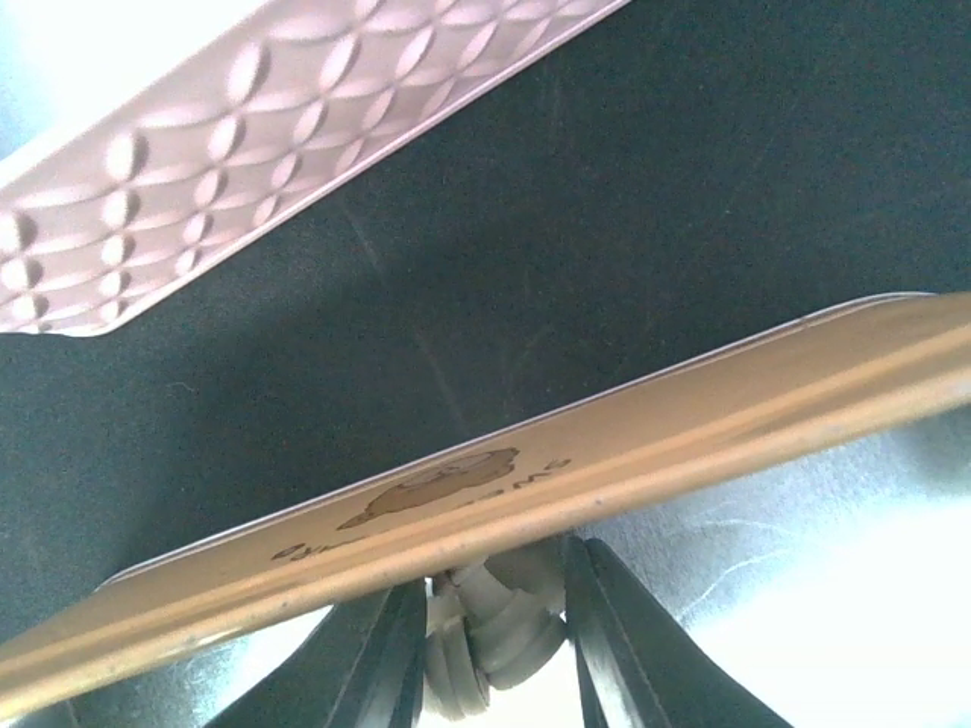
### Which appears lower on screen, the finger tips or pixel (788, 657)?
Pixel (788, 657).

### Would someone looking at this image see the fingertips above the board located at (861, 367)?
No.

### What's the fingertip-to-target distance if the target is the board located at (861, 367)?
Approx. 6.3 cm.

